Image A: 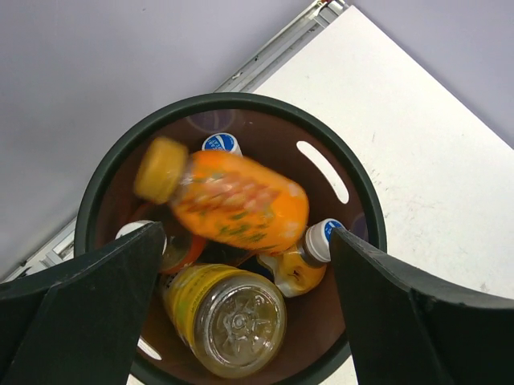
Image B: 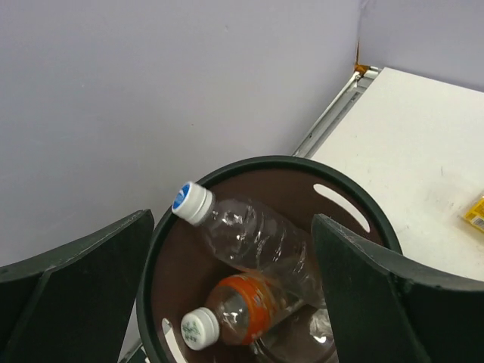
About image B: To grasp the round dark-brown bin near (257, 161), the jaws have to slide right.
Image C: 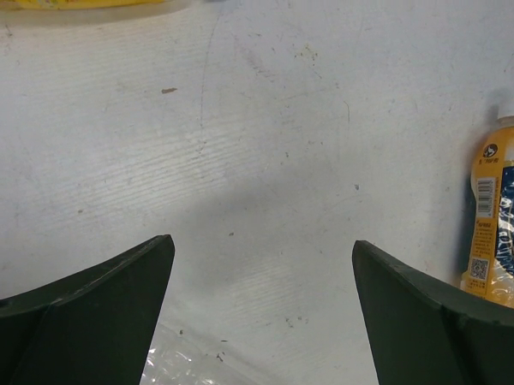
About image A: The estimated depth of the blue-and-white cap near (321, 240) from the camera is 23 cm.
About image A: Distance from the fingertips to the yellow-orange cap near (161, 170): 9 cm.
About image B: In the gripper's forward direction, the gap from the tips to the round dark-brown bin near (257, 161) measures 10 cm.
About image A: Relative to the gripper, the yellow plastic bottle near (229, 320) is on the left.
